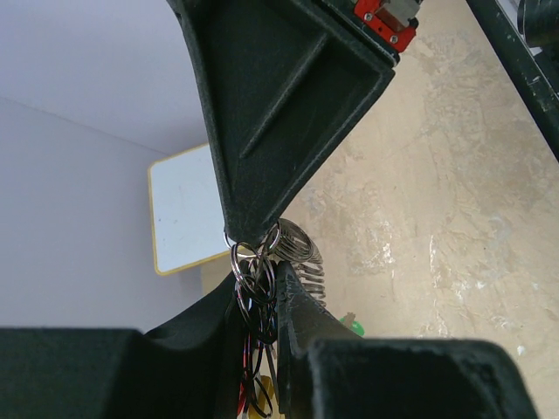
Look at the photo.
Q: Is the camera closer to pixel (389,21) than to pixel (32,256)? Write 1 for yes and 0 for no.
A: 1
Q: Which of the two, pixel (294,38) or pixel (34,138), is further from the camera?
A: pixel (34,138)
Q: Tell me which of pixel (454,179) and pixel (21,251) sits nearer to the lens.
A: pixel (454,179)
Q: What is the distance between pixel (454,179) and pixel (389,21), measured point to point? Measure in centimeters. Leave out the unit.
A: 40.9
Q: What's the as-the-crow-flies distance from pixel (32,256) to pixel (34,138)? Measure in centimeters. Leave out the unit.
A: 25.1
